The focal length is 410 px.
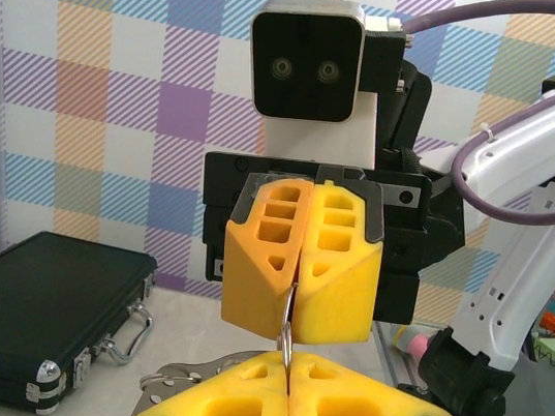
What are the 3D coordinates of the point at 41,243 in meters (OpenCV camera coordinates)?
(-0.370, 0.056, 0.638)

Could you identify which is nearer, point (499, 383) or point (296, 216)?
point (296, 216)

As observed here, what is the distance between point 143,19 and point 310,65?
2.016 feet

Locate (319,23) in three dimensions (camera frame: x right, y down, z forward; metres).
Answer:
(0.015, -0.066, 0.148)

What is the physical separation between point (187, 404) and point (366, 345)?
647 millimetres

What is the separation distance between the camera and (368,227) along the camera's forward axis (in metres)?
0.13

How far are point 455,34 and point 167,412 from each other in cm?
72.8

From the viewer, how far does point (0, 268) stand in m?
0.55

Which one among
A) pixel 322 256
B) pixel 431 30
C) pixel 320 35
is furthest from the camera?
pixel 431 30

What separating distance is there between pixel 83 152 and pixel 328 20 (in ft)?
2.27

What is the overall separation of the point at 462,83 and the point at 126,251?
620 millimetres

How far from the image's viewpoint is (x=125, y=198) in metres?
0.75

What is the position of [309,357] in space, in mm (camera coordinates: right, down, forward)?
(7, 32, 85)

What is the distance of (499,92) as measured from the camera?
672mm

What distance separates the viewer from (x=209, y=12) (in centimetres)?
65.9

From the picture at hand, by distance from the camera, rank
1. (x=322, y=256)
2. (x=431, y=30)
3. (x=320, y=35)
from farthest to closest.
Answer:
1. (x=431, y=30)
2. (x=320, y=35)
3. (x=322, y=256)

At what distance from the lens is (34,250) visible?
61.3 centimetres

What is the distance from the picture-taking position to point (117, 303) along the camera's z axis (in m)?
0.54

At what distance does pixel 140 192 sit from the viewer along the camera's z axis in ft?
2.46

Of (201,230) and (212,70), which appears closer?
(212,70)

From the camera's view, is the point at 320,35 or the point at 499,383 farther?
the point at 499,383

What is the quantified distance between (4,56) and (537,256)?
835mm

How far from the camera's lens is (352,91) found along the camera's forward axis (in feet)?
0.52
